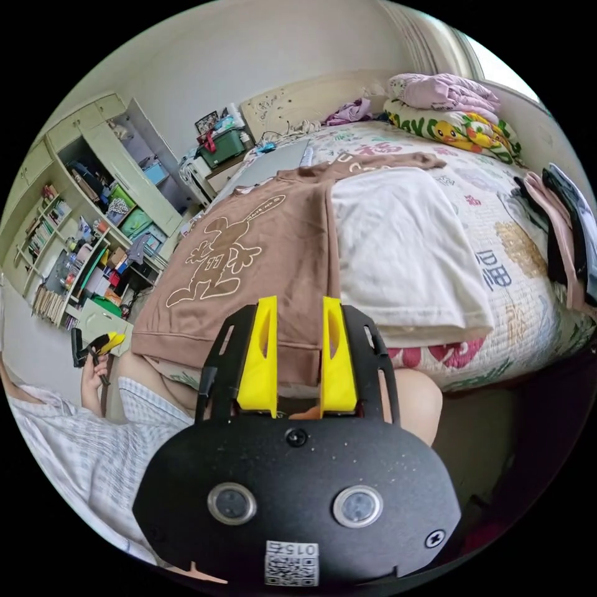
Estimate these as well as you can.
Looking at this photo, is point (155, 201) or point (201, 269) farther from where the picture was taken? Reply in plain English.
Answer:
Probably point (155, 201).
Looking at this photo, is point (226, 201) or point (240, 260) farther from where the picture was taken? Reply in plain English.
Answer:
Probably point (226, 201).
Looking at this photo, is point (351, 152) or point (405, 279) farther from where the picture was taken? Reply in plain English.
Answer:
Probably point (351, 152).
Say the depth of point (166, 252). (Unit: cm) Round it. Reply in plain English.
Answer:
Around 220 cm.
